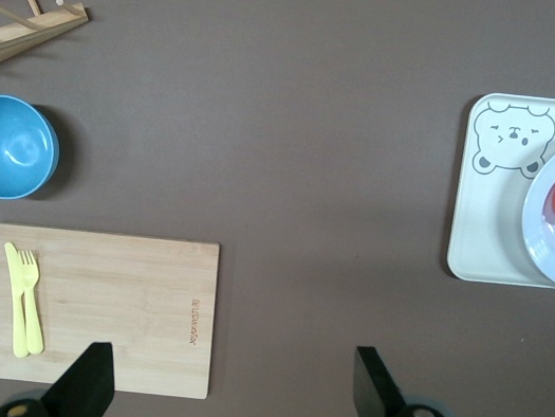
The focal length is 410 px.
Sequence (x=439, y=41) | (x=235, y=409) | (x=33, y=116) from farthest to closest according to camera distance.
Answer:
(x=235, y=409), (x=439, y=41), (x=33, y=116)

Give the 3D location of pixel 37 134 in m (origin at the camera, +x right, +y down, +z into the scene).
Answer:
(-0.333, -0.102, 0.553)

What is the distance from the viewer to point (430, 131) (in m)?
0.59

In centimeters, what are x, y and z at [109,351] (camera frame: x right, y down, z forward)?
(-6.1, 5.2, 14.6)

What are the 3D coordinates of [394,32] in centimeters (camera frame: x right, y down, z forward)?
(16.1, -24.2, 57.0)

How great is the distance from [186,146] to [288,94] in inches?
6.30

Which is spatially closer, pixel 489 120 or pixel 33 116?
pixel 33 116

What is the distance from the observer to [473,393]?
629 millimetres

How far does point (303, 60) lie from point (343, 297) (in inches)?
13.54

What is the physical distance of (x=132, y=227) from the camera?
587 mm

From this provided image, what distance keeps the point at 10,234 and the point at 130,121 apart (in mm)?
240

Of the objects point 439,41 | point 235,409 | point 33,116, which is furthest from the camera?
point 235,409

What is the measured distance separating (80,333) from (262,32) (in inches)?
19.97

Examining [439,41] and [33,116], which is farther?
[439,41]

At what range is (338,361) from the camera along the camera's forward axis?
2.033 feet

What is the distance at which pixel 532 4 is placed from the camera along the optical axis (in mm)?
572

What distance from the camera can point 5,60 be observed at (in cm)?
55.7

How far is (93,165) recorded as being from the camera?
1.890 ft

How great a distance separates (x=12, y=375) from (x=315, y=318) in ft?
1.54

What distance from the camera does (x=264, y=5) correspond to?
560mm

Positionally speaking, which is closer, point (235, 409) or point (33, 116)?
point (33, 116)

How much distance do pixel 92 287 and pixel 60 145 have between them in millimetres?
209

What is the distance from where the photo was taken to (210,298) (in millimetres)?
590
